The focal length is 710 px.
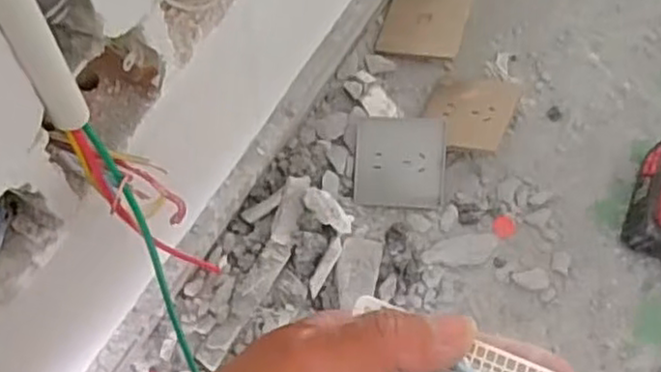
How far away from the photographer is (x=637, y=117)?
0.753 metres

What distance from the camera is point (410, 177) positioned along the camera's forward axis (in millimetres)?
686

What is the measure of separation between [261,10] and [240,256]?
0.795ft

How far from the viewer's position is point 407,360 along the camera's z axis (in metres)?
0.247

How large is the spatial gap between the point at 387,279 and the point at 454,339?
0.407 meters

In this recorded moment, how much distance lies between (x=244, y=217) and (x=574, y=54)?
0.392 m

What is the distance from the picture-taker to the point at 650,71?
0.769 m

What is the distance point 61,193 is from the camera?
0.343 meters

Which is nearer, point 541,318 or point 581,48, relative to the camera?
point 541,318

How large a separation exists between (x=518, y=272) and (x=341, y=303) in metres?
0.175

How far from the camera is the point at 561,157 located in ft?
2.393

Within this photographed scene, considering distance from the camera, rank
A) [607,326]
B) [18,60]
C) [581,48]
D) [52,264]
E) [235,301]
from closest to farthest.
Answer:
[18,60] → [52,264] → [235,301] → [607,326] → [581,48]

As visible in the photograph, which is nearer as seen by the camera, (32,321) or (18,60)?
(18,60)

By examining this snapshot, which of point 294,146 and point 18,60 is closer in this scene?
point 18,60

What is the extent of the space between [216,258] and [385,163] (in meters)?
0.183

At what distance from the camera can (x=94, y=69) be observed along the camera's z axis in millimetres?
379

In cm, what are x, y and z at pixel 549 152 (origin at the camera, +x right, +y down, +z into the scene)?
(22.2, -3.4, 73.0)

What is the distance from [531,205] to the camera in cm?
70.3

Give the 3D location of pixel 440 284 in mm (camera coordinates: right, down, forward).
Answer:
(102, 92, 670)

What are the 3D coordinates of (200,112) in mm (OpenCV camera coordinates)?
(-81, -46, 444)

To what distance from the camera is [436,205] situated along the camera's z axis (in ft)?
2.258

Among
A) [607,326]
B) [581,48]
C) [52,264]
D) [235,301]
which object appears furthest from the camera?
[581,48]

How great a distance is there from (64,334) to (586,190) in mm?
512
